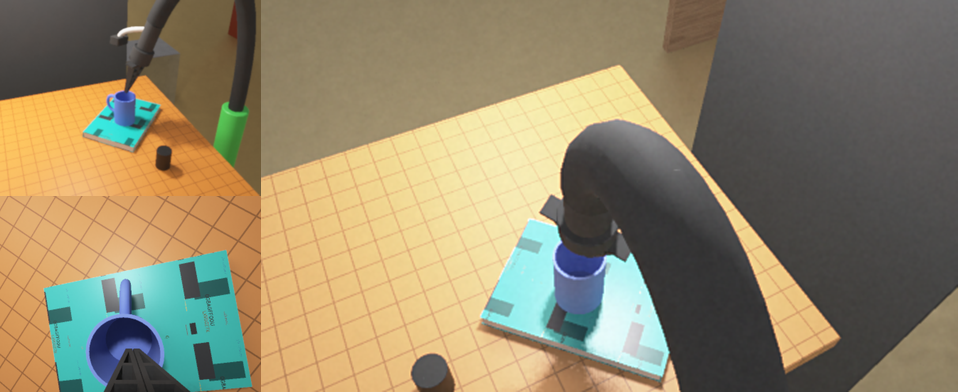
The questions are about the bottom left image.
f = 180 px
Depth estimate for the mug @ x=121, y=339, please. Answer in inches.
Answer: 9.3in
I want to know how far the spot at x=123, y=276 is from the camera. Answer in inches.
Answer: 9.8in
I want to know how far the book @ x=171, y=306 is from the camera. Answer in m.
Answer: 0.243m
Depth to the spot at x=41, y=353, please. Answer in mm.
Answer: 260mm
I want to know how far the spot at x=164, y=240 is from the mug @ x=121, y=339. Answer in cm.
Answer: 14.9cm
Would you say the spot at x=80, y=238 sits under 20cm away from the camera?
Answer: no
